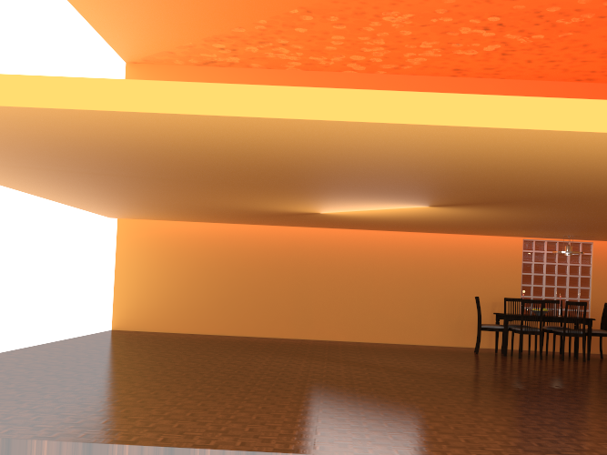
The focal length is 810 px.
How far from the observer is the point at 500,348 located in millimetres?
12330

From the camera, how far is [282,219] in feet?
35.9

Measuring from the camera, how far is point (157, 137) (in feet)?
16.3

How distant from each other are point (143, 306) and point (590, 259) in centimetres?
697

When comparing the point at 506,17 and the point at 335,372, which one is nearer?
the point at 335,372

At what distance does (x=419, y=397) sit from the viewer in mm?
6419

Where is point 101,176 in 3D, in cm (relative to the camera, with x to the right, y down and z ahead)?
(-175, -44, 705)

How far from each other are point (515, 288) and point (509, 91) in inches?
121

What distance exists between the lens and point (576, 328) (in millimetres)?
10730

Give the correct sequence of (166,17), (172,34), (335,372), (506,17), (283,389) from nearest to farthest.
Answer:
(283,389) < (335,372) < (506,17) < (166,17) < (172,34)

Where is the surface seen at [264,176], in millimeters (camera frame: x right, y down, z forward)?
(-316, -407, 6562)

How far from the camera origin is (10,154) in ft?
19.7

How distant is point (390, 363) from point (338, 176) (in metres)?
3.52

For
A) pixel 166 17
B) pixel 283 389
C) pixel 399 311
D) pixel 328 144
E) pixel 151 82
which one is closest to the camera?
pixel 151 82

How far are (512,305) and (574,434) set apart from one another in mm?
7526

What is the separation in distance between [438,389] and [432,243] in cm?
573

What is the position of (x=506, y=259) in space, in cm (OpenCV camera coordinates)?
(314, 50, 1243)

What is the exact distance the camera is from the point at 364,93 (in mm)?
4186

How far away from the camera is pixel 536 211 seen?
8.20 m

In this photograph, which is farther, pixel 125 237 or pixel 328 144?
pixel 125 237

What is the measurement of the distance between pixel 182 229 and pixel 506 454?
8.96m

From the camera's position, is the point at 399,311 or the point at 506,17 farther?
the point at 399,311

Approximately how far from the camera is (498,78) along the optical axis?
12.6m
